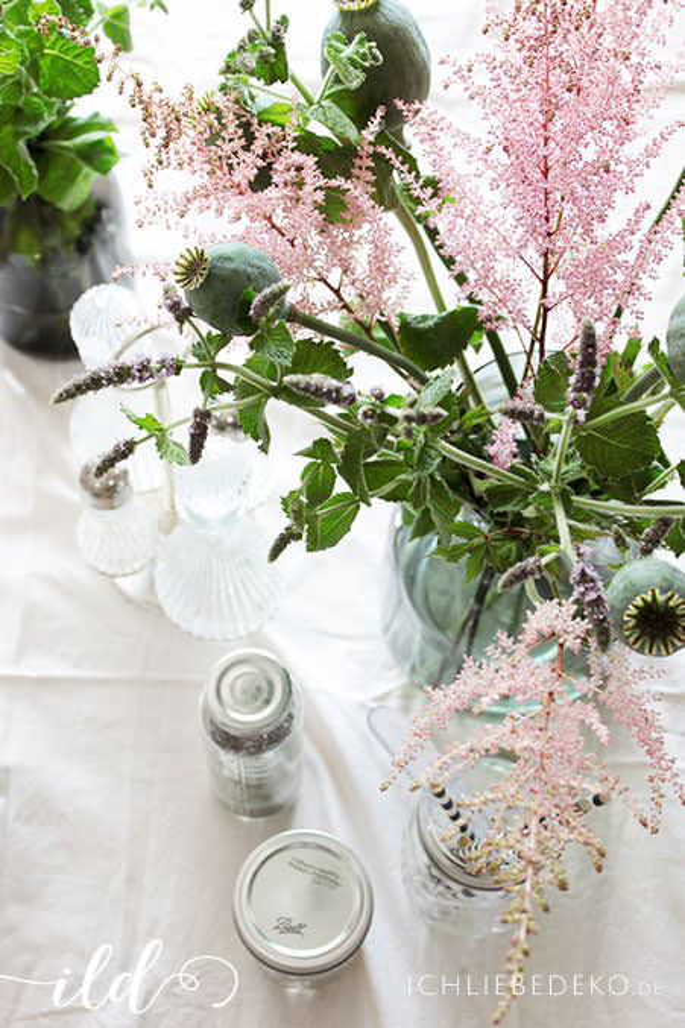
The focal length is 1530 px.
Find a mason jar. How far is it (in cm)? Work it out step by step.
Position in the image: (252, 732)
Edges: (245, 650), (258, 817)
Apparent span = sqrt((258 - 245)^2 + (817 - 650)^2) = 168 px
Actual span ≈ 9.1 cm
Distance = focal length * actual span / apparent span = 1530 * 9.1 / 168 = 82.9 cm
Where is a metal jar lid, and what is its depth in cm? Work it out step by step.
Position in the image: (303, 902)
Edges: (299, 829), (306, 975)
Apparent span = sqrt((306 - 299)^2 + (975 - 829)^2) = 146 px
Actual span ≈ 7.8 cm
Distance = focal length * actual span / apparent span = 1530 * 7.8 / 146 = 81.7 cm
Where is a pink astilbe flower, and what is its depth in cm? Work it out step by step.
Position in the image: (272, 201)
Edges: (129, 82), (406, 286)
Apparent span = sqrt((406 - 129)^2 + (286 - 82)^2) = 344 px
Actual span ≈ 14.0 cm
Distance = focal length * actual span / apparent span = 1530 * 14.0 / 344 = 62.3 cm
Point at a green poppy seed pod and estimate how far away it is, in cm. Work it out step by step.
Position in the image: (225, 283)
Edges: (184, 295), (277, 268)
Apparent span = sqrt((277 - 184)^2 + (295 - 268)^2) = 97 px
Actual span ≈ 3.7 cm
Distance = focal length * actual span / apparent span = 1530 * 3.7 / 97 = 58.4 cm
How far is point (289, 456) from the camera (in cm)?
98.4
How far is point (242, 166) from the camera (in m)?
0.61
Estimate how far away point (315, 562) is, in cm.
95.3
